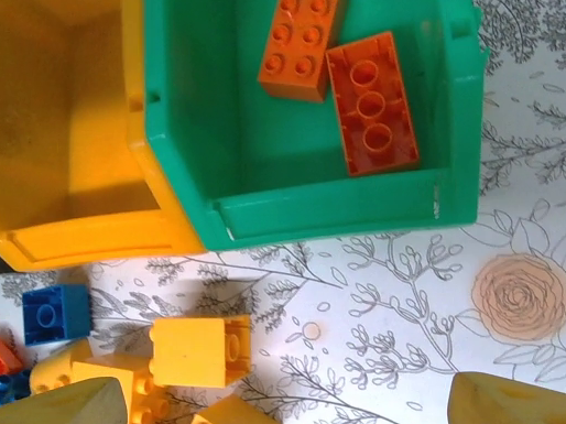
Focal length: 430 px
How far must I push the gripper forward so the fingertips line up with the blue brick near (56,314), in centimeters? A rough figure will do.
Around 13 centimeters.
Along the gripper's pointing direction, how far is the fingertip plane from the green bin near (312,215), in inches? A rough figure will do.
Around 4 inches.
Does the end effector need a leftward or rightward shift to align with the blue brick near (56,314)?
Left.
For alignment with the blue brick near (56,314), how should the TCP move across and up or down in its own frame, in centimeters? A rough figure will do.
Left 13 centimeters, then down 7 centimeters.
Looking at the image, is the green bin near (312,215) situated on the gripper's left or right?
Right.
